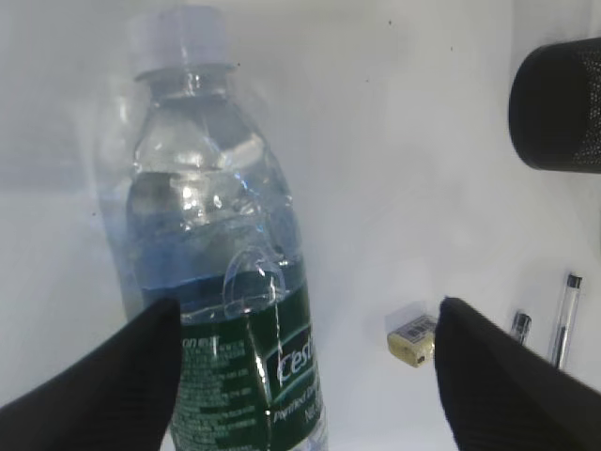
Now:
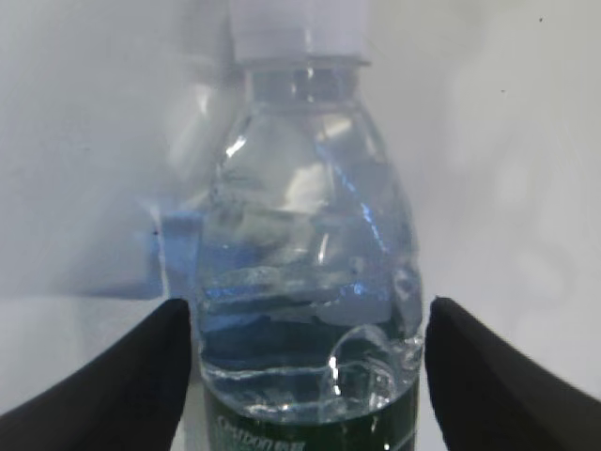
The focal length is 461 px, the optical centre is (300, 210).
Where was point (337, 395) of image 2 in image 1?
[237, 297]
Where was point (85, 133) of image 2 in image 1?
[28, 144]
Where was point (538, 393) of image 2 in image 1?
on the gripper
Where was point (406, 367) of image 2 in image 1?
[286, 274]
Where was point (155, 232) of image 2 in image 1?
[94, 213]
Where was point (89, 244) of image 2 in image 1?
[44, 228]
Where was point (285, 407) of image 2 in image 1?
[200, 312]
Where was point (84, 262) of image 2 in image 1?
[41, 242]
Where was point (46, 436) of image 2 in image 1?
on the gripper
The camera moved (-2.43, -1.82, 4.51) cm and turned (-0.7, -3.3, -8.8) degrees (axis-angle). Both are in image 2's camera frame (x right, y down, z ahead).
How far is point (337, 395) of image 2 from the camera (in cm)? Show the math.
Match in image 1: (237, 297)
Lens distortion: small
Without the rotation = (237, 297) rotated by (0.7, 3.3, 8.8) degrees = (252, 282)
Shift in y = 282 − 395 = -113 px
Pixels from centre = 282 − 210 = 72 px
Depth = (focal length × move down − pixels from centre × move ahead) / shift = (461 × (-1.82) − 72 × 4.51) / (-113) = (-839.02 − 324.72) / (-113) = -1163.74 / (-113) = 10.3 cm
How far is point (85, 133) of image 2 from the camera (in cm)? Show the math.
Match in image 1: (28, 144)
Lens distortion: small
Without the rotation = (28, 144) rotated by (0.7, 3.3, 8.8) degrees = (75, 103)
Shift in y = 103 − 133 = -30 px
Pixels from centre = 103 − 210 = -107 px
Depth = (focal length × move down − pixels from centre × move ahead) / shift = (461 × (-1.82) − (-107) × 4.51) / (-30) = (-839.02 − (-482.57)) / (-30) = -356.45 / (-30) = 11.9 cm
